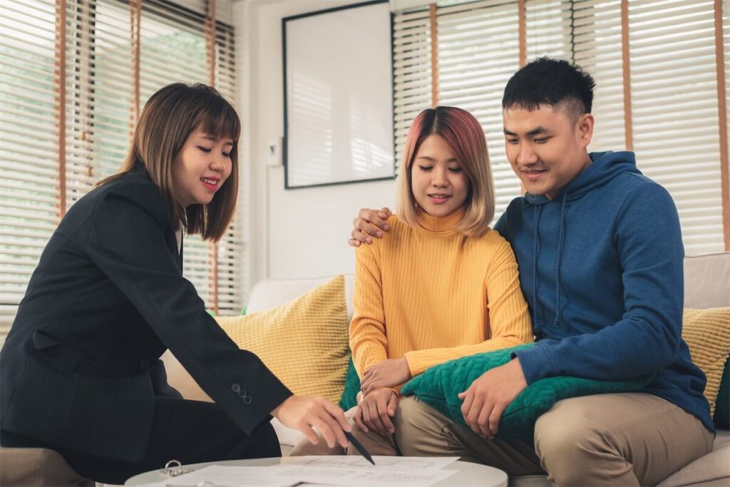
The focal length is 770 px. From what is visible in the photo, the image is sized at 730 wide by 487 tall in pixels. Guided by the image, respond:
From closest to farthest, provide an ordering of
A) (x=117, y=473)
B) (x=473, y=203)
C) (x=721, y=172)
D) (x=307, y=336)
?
(x=117, y=473) < (x=473, y=203) < (x=307, y=336) < (x=721, y=172)

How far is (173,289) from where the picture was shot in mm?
1419

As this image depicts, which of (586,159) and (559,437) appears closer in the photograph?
(559,437)

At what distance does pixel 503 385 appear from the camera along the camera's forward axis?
143 centimetres

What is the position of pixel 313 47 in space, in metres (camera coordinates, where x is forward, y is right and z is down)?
(3.90, -0.26, -0.99)

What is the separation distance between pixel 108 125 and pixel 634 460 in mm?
2718

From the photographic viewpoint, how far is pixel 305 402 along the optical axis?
52.1 inches

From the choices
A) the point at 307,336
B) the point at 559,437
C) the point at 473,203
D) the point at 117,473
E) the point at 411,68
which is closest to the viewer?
the point at 559,437

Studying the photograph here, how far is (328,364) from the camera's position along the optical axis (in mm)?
2496

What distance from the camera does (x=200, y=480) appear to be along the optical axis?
4.05 ft

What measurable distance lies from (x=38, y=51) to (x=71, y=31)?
0.76 feet

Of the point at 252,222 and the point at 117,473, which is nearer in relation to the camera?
the point at 117,473

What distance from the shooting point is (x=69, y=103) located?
3238 millimetres

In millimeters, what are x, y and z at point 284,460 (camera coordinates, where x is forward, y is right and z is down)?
(1473, -155, 415)

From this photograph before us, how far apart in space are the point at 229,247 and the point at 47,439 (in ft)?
8.06

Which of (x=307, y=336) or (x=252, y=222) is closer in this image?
(x=307, y=336)

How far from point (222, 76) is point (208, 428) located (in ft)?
8.64

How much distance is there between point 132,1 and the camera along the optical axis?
3.47 meters

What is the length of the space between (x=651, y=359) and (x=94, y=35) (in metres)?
2.78

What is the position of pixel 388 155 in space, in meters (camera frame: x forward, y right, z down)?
(3.67, 0.11, -0.42)

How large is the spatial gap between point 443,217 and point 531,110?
0.35m

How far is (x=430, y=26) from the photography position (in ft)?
11.9

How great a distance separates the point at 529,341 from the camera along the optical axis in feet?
5.72
